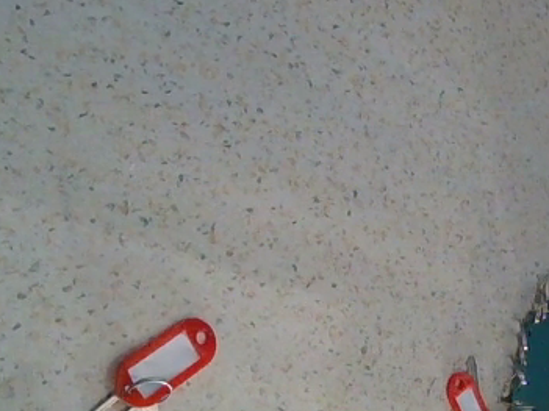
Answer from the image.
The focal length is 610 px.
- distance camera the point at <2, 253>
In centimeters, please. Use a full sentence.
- From the lens, the point at <2, 253> is about 23.3 cm away.
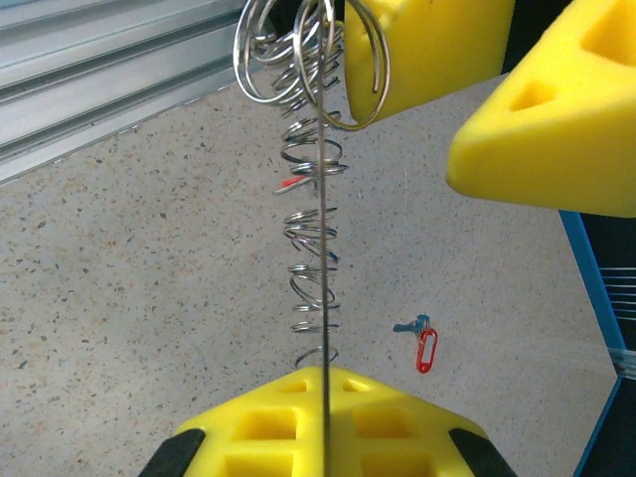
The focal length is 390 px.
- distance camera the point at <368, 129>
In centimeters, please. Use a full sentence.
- From the lens, the point at <368, 129> is about 39.1 cm away.
